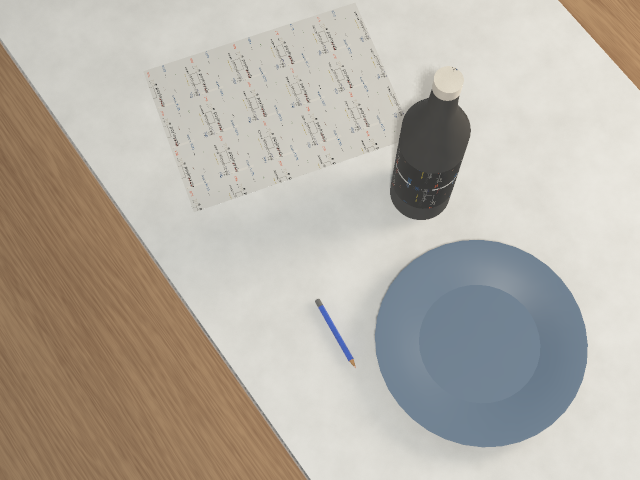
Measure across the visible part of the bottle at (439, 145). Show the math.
Actual size ≈ 7.4 cm
Edge pixels: (400, 132), (464, 153)
Size in the image = √((464 - 400)² + (153 - 132)²) = 67 px
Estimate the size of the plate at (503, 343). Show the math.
Actual size ≈ 25.1 cm
Edge pixels: (375, 343), (587, 343)
Size in the image = 587 - 375 = 212 px
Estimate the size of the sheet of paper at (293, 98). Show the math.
Actual size ≈ 29.4 cm
Edge pixels: (169, 141), (383, 68)
Size in the image = √((383 - 169)² + (141 - 68)²) = 226 px
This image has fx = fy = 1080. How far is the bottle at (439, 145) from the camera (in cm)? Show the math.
Distance from the camera = focal length × actual size / size in the image = 1080 × 7.4 / 67 = 119.3 cm
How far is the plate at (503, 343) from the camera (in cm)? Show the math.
Distance from the camera = focal length × actual size / size in the image = 1080 × 25.1 / 212 = 127.9 cm
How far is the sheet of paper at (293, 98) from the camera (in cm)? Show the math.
Distance from the camera = focal length × actual size / size in the image = 1080 × 29.4 / 226 = 140.5 cm
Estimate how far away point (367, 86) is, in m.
1.411
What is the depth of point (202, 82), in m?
1.411
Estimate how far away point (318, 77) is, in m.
1.415
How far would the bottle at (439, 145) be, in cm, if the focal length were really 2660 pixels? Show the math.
Distance from the camera = focal length × actual size / size in the image = 2660 × 7.4 / 67 = 293.8 cm
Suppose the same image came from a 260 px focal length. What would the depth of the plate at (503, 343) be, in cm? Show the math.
Distance from the camera = focal length × actual size / size in the image = 260 × 25.1 / 212 = 30.8 cm
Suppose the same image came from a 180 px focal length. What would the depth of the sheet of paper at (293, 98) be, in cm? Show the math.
Distance from the camera = focal length × actual size / size in the image = 180 × 29.4 / 226 = 23.4 cm
